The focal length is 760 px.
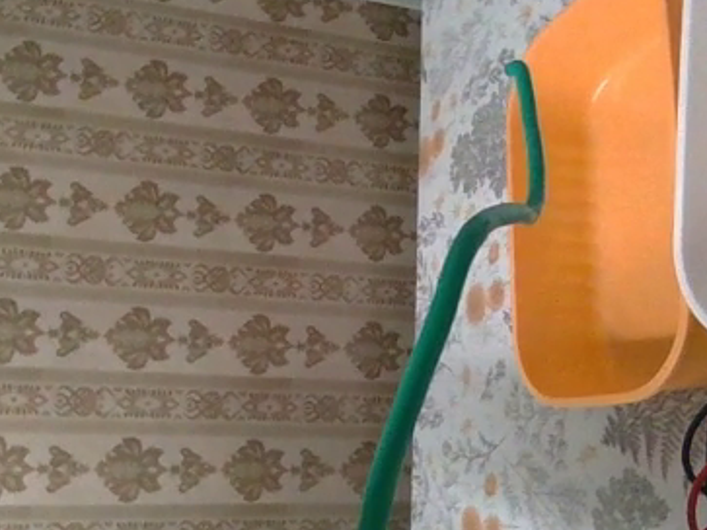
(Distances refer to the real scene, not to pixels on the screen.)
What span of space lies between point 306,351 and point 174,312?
0.515ft

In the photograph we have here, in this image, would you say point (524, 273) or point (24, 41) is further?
point (24, 41)

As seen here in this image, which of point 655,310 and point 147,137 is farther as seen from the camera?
point 147,137

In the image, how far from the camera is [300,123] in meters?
0.92

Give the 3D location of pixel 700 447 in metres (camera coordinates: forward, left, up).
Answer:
(0.423, -0.196, -0.103)

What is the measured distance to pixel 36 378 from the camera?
0.79 m

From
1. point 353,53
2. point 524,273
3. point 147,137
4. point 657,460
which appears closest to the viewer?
point 657,460

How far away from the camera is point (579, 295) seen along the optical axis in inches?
20.75

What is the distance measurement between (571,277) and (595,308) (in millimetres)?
27

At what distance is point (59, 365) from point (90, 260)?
0.382 feet

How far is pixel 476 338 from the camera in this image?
0.70 metres

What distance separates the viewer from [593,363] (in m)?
0.50

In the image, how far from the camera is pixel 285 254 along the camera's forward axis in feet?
2.92

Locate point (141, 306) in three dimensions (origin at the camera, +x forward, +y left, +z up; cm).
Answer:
(83.2, 23.2, -4.6)

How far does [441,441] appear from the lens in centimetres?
74.9

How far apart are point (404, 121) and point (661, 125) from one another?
51.1 centimetres

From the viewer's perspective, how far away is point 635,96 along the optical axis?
0.50 m
